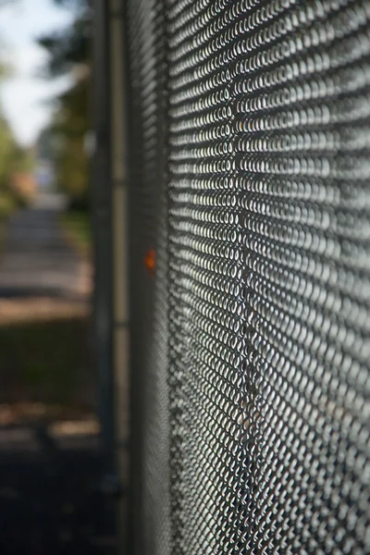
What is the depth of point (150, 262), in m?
3.336
